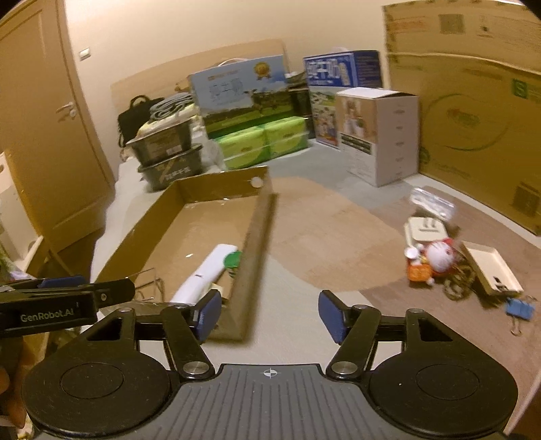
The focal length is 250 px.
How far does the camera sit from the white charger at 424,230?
The white charger at 424,230 sits about 30.0 cm away.

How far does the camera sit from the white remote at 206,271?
The white remote at 206,271 sits about 34.4 cm away.

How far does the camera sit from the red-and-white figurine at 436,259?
The red-and-white figurine at 436,259 sits about 25.1 cm away.

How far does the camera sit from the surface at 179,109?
The surface at 179,109 sits about 114.3 cm away.

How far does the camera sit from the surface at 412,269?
The surface at 412,269 sits about 26.2 cm away.

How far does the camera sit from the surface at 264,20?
The surface at 264,20 sits about 140.7 cm away.

